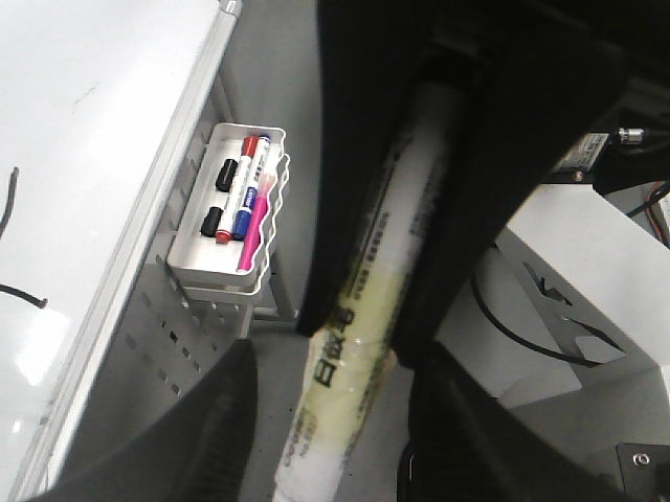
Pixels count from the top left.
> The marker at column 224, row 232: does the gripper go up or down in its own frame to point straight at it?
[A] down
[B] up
A
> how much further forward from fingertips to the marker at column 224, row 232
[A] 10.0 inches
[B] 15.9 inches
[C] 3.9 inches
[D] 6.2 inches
B
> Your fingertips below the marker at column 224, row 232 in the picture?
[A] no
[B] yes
B
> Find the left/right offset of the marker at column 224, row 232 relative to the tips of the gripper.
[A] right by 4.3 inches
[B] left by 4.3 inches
B
